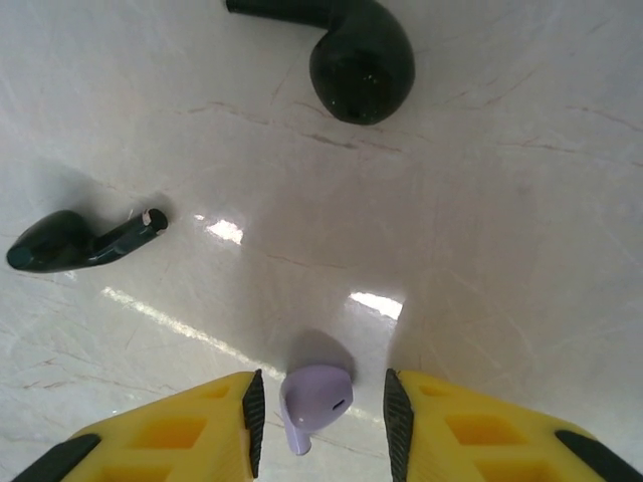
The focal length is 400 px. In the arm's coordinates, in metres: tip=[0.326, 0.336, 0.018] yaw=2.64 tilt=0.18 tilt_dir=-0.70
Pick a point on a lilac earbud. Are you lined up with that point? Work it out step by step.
Lilac earbud: pixel (315, 396)
Where the gripper would land: (323, 391)
Error right in the image: about -0.001 m
Error up in the image: about 0.002 m
Image right, in the arm's axes = (cos(yaw), sin(yaw)) = (cos(2.64), sin(2.64)) = (-0.877, 0.481)
Image up, in the arm's axes = (-sin(yaw), cos(yaw)) = (-0.481, -0.877)
Move = error right * image right + error up * image up = -0.001 * (-0.877, 0.481) + 0.002 * (-0.481, -0.877) = (0.000, -0.002) m
Goal = tip + move = (0.326, 0.336) + (0.000, -0.002) = (0.326, 0.334) m
Length of the move = sqrt(0.000^2 + (-0.002)^2) = 0.002 m
Lined up (within 0.02 m)? 0.002 < 0.02, so yes
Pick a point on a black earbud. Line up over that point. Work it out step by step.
Black earbud: pixel (58, 243)
Where the gripper would land: (323, 391)
Error right in the image: about -0.056 m
Error up in the image: about 0.037 m
Image right, in the arm's axes = (cos(yaw), sin(yaw)) = (cos(2.64), sin(2.64)) = (-0.877, 0.481)
Image up, in the arm's axes = (-sin(yaw), cos(yaw)) = (-0.481, -0.877)
Move = error right * image right + error up * image up = -0.056 * (-0.877, 0.481) + 0.037 * (-0.481, -0.877) = (0.031, -0.059) m
Goal = tip + move = (0.326, 0.336) + (0.031, -0.059) = (0.357, 0.277) m
Length of the move = sqrt(0.031^2 + (-0.059)^2) = 0.067 m
Already lined up (within 0.02 m)? 0.067 >= 0.02, so no
